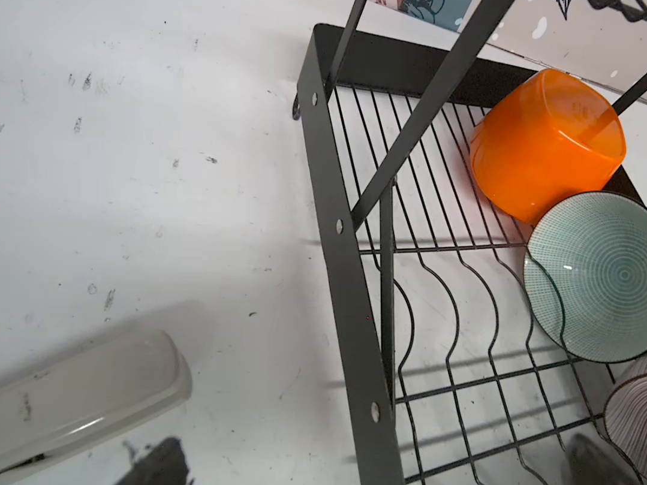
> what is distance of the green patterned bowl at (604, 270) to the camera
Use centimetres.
30.3 centimetres
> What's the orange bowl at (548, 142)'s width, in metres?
0.121 metres
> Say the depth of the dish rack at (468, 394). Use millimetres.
276 millimetres
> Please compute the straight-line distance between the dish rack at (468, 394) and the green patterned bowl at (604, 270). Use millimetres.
136 millimetres
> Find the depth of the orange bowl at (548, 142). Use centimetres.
30.3 centimetres
